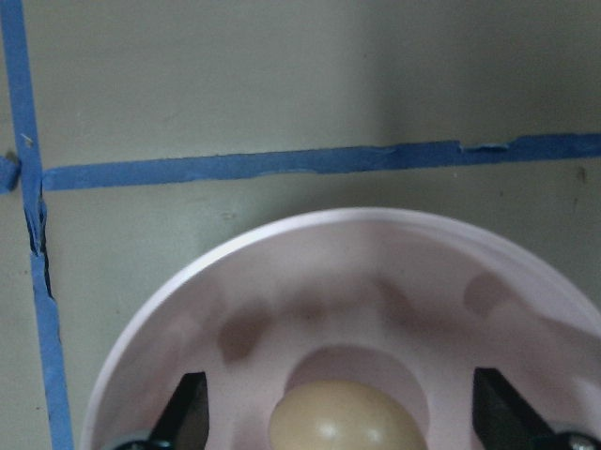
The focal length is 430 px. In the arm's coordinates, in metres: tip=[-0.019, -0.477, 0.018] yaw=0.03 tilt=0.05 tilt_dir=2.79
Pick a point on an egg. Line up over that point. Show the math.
Egg: at (329, 414)
Going straight down, the gripper lands at: (336, 382)
Error right in the picture ≈ -0.003 m
Error up in the picture ≈ -0.005 m
Picture right, in the arm's axes = (cos(yaw), sin(yaw)) = (cos(0.03), sin(0.03)) = (1.000, 0.030)
Picture up, in the arm's axes = (-sin(yaw), cos(yaw)) = (-0.030, 1.000)
Move = error right * picture right + error up * picture up = -0.003 * (1.000, 0.030) + (-0.005) * (-0.030, 1.000) = (-0.003, -0.005) m
Target = tip + move = (-0.019, -0.477) + (-0.003, -0.005) = (-0.022, -0.482) m
Length of the move = sqrt((-0.003)^2 + (-0.005)^2) = 0.006 m
Lined up to begin with (within 0.02 m)? 0.006 < 0.02, so yes
